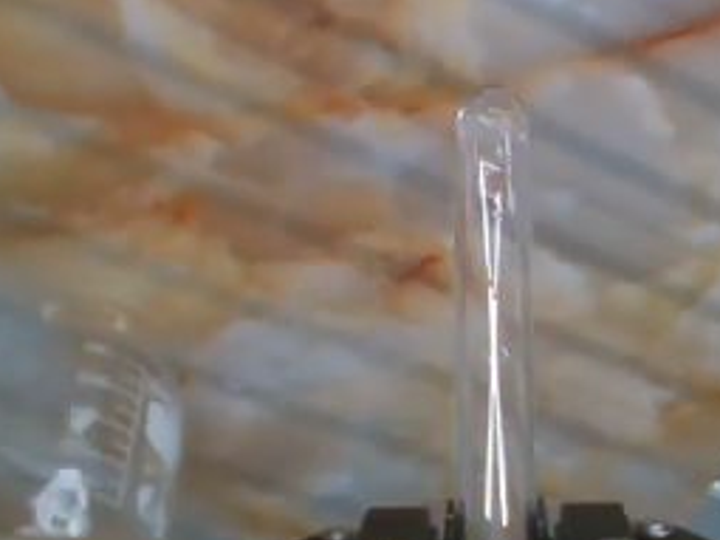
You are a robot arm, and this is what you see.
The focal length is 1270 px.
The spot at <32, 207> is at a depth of 48.1 cm.
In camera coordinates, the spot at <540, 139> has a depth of 46.8 cm.
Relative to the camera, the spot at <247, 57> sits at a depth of 44.8 cm.
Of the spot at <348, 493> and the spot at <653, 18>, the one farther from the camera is the spot at <348, 493>.
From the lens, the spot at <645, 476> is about 56.6 cm away.
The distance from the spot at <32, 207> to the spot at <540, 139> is 18.6 cm.
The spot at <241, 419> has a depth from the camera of 54.1 cm.
